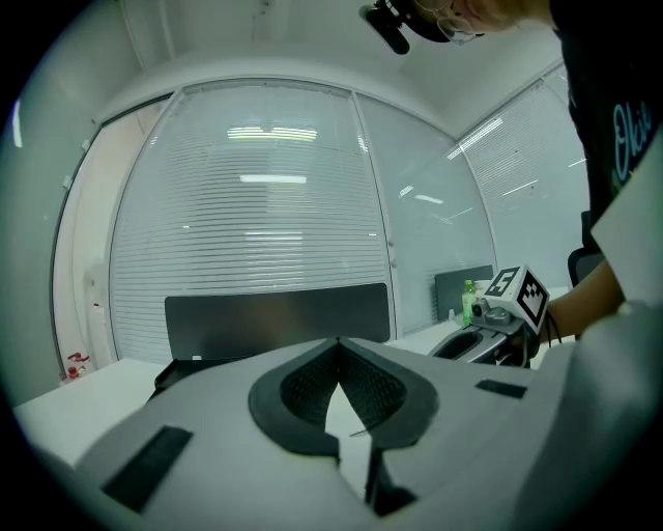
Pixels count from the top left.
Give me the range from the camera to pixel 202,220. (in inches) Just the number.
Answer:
18.2
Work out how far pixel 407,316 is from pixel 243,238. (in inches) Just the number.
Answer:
29.1
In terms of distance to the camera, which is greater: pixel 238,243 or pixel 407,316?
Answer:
pixel 407,316
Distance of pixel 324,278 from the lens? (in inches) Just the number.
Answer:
22.1
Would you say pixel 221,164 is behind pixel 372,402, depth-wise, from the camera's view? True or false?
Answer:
true
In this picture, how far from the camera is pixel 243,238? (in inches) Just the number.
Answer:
19.7
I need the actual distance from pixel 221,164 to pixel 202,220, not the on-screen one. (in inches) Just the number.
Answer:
10.3
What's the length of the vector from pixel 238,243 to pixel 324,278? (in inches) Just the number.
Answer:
13.0
